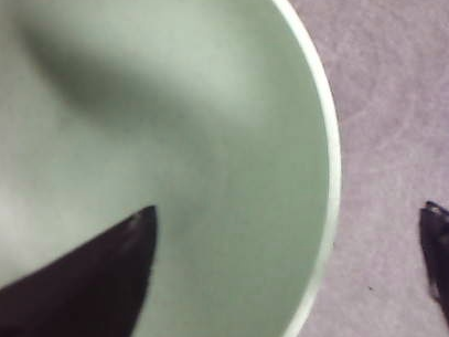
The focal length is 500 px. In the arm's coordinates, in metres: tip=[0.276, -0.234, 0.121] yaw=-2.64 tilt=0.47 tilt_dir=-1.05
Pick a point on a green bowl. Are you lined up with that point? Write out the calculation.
Green bowl: at (123, 67)
Going straight down, the gripper lands at: (290, 213)
Error right in the picture: about -0.069 m
Error up in the picture: about 0.056 m
Picture right, in the arm's axes = (cos(yaw), sin(yaw)) = (cos(-2.64), sin(-2.64)) = (-0.877, -0.481)
Picture up, in the arm's axes = (-sin(yaw), cos(yaw)) = (0.481, -0.877)
Move = error right * picture right + error up * picture up = -0.069 * (-0.877, -0.481) + 0.056 * (0.481, -0.877) = (0.087, -0.016) m
New position = tip + move = (0.276, -0.234) + (0.087, -0.016) = (0.363, -0.250) m
Length of the move = sqrt(0.087^2 + (-0.016)^2) = 0.088 m
Lined up (within 0.02 m)? 0.088 >= 0.02, so no
